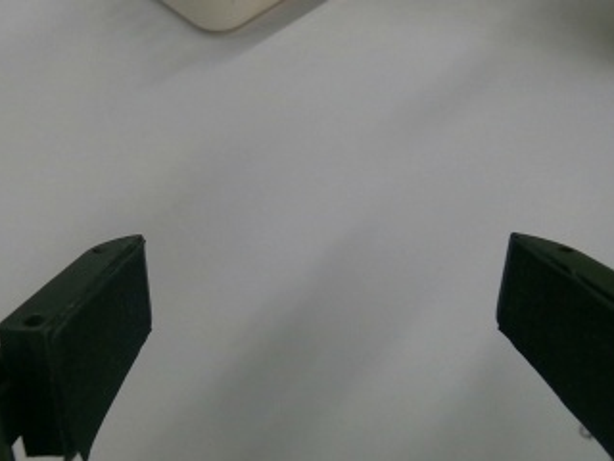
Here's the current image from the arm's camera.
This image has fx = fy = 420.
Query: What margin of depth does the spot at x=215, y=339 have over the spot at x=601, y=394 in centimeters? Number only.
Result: 9
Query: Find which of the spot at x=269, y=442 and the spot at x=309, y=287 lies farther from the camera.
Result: spot at x=309, y=287
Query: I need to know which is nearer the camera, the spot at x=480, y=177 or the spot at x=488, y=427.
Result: spot at x=488, y=427
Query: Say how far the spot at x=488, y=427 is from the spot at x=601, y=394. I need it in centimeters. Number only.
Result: 9
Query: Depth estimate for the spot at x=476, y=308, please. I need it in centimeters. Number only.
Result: 17
